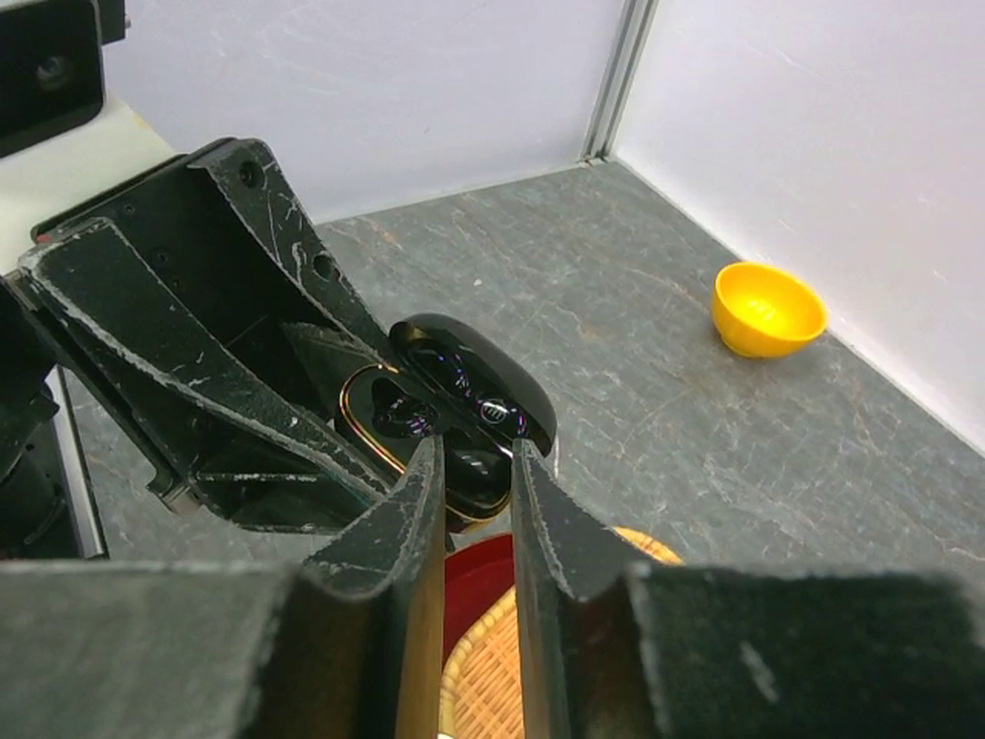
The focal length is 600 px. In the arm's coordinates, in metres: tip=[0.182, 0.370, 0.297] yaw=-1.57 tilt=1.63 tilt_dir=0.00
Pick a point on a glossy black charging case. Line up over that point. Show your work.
Glossy black charging case: at (456, 385)
Spot straight below the gripper: (412, 735)
Gap right in the image ~ -0.007 m (as if seen from straight overhead; perspective puts the point's pixel right of the landing spot)
Gap up in the image ~ 0.021 m
Image right, in the arm's axes = (cos(yaw), sin(yaw)) = (cos(-1.57), sin(-1.57)) = (0.001, -1.000)
Image up, in the arm's axes = (-sin(yaw), cos(yaw)) = (1.000, 0.001)
Move = gap right * image right + gap up * image up = -0.007 * (0.001, -1.000) + 0.021 * (1.000, 0.001) = (0.021, 0.007) m
Goal = tip + move = (0.182, 0.370) + (0.021, 0.007) = (0.203, 0.377) m
Length of the move = sqrt(0.021**2 + 0.007**2) = 0.022 m
Already lined up (within 0.02 m)? 0.022 >= 0.02, so no
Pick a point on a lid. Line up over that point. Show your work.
Lid: at (442, 350)
Spot straight below the gripper: (412, 735)
Gap right in the image ~ -0.012 m (as if seen from straight overhead; perspective puts the point's pixel right of the landing spot)
Gap up in the image ~ 0.027 m
Image right, in the arm's axes = (cos(yaw), sin(yaw)) = (cos(-1.57), sin(-1.57)) = (0.001, -1.000)
Image up, in the arm's axes = (-sin(yaw), cos(yaw)) = (1.000, 0.001)
Move = gap right * image right + gap up * image up = -0.012 * (0.001, -1.000) + 0.027 * (1.000, 0.001) = (0.027, 0.012) m
Goal = tip + move = (0.182, 0.370) + (0.027, 0.012) = (0.209, 0.382) m
Length of the move = sqrt(0.027**2 + 0.012**2) = 0.030 m
Already lined up (within 0.02 m)? 0.030 >= 0.02, so no
